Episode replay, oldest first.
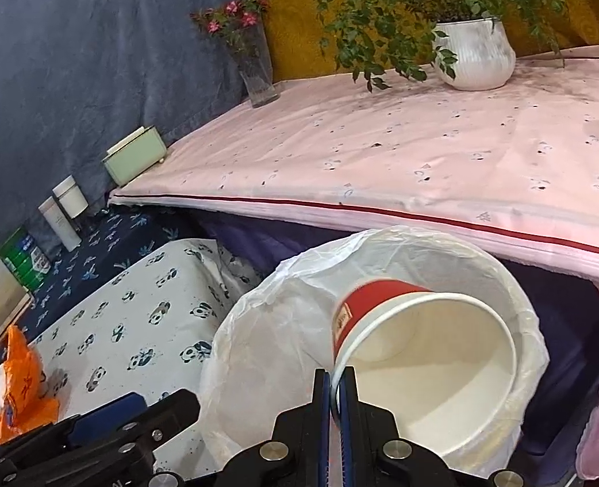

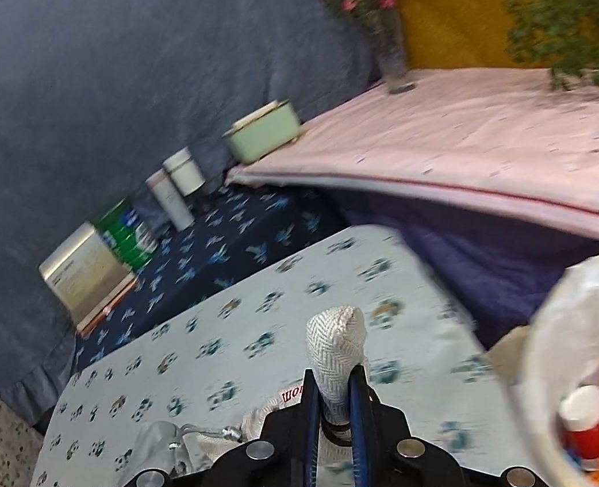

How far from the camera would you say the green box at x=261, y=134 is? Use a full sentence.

The green box at x=261, y=134 appears at a camera distance of 93.1 centimetres.

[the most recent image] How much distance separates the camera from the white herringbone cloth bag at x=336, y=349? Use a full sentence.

The white herringbone cloth bag at x=336, y=349 has a depth from the camera of 11.3 centimetres.

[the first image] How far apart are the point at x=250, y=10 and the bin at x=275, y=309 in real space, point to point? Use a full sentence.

The straight-line distance between the point at x=250, y=10 and the bin at x=275, y=309 is 103.1 centimetres.

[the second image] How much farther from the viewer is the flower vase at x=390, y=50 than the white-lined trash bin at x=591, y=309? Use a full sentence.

The camera's distance to the flower vase at x=390, y=50 is greater than its distance to the white-lined trash bin at x=591, y=309 by 76.2 centimetres.

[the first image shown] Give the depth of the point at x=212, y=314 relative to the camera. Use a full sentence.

The point at x=212, y=314 sits 39.3 centimetres from the camera.

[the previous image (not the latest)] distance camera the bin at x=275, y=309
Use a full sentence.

The range from the camera to the bin at x=275, y=309 is 32.2 centimetres.

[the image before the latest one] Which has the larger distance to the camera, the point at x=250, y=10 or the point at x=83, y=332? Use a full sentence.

Between the point at x=250, y=10 and the point at x=83, y=332, the greater distance from the camera belongs to the point at x=250, y=10.

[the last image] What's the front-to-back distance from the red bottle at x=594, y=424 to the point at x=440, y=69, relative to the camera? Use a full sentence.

Taking the red bottle at x=594, y=424 as the reference, the point at x=440, y=69 is farther away by 81.9 centimetres.

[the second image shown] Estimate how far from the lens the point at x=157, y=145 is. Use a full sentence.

The point at x=157, y=145 appears at a camera distance of 96.8 centimetres.

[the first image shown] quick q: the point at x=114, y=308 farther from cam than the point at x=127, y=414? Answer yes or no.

yes

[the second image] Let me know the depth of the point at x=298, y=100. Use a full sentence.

Seen from the camera, the point at x=298, y=100 lies at a depth of 112.4 centimetres.

